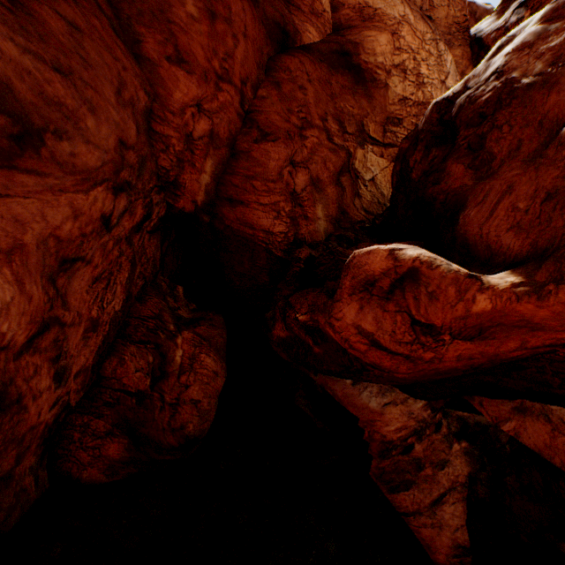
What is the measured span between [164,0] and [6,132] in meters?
8.30

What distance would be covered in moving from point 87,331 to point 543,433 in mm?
16612

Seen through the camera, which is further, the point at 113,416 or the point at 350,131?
the point at 350,131

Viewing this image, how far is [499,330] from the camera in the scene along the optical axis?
584 cm

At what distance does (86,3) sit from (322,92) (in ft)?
30.6

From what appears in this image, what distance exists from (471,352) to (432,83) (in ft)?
48.1

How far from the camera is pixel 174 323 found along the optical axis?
13.6 m

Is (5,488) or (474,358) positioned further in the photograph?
(5,488)

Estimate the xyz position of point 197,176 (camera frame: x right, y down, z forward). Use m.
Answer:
(-4.10, -5.12, 13.59)

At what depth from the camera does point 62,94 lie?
8156mm

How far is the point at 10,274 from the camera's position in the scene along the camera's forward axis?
7.52 metres

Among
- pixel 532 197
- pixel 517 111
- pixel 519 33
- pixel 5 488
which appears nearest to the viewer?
pixel 532 197

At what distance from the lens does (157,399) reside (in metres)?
12.0

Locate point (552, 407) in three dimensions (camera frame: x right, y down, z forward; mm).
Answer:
(9875, 4574, 10344)

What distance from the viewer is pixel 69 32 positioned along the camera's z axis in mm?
8906

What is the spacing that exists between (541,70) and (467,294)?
5377 millimetres

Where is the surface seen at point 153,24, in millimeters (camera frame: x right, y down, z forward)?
(-5040, -10062, 11008)

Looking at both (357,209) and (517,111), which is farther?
(357,209)

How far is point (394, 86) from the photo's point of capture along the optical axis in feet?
46.3

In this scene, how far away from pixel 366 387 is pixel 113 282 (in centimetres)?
1159

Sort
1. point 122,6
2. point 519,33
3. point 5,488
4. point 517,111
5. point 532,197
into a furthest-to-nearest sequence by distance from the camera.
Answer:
1. point 122,6
2. point 5,488
3. point 519,33
4. point 517,111
5. point 532,197

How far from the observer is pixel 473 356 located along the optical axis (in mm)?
6609

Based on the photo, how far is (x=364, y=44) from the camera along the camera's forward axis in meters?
13.1
